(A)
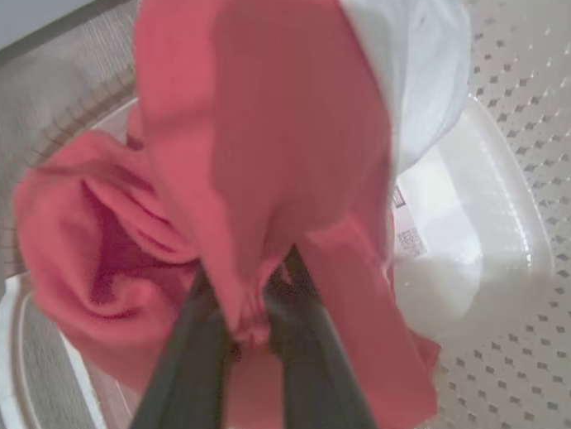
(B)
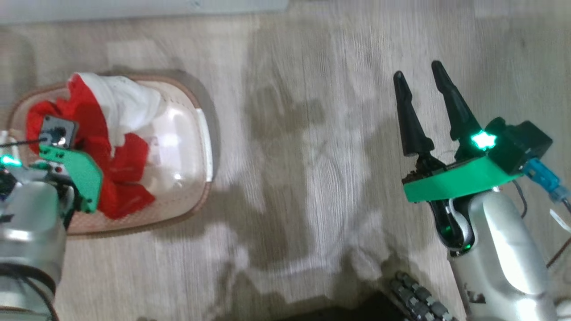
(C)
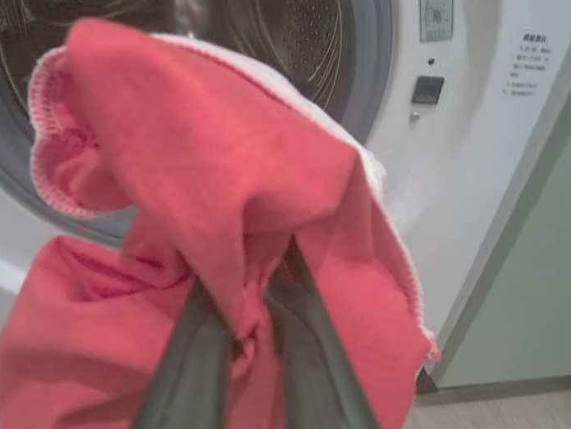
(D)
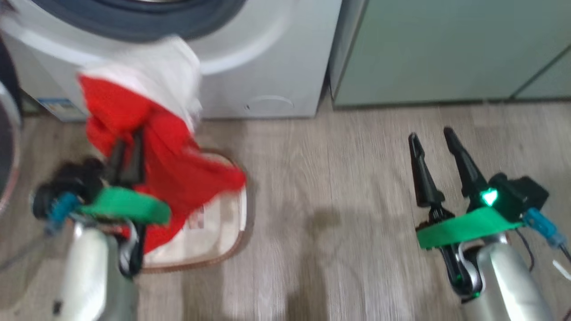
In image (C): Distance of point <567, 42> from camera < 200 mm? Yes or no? No
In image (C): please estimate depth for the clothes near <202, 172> 75 mm
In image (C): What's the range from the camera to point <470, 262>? 423 mm
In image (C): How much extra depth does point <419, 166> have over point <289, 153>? 275 mm
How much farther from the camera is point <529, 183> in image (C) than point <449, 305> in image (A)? 86 mm
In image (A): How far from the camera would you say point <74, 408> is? 359 mm
